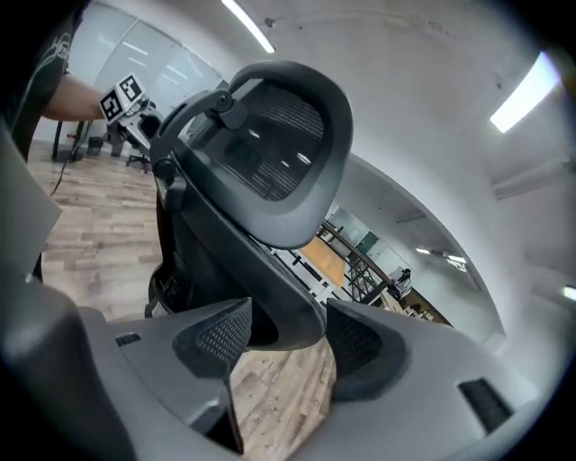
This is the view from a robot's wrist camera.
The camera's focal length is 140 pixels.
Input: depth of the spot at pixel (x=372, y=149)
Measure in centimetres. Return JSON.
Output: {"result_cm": 186.3}
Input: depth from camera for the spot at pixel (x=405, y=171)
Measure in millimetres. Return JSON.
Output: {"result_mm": 1651}
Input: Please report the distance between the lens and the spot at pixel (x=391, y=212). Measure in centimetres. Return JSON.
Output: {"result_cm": 530.4}
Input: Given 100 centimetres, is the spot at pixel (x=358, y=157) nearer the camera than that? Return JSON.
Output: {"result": false}
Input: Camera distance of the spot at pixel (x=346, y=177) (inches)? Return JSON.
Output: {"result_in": 214.4}
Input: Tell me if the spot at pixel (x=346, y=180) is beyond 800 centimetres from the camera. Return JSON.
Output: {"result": false}
